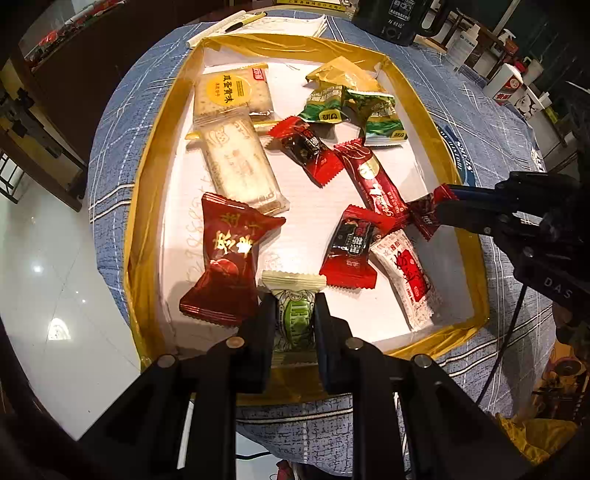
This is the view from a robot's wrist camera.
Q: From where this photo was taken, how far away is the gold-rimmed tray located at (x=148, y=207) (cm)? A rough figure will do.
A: 12
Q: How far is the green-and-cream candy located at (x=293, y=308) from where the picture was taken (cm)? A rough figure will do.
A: 11
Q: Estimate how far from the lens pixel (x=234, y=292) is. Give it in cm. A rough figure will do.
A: 11
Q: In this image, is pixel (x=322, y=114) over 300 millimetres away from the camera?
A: No
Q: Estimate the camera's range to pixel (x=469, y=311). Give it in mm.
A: 130
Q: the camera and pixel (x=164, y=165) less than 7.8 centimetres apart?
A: No
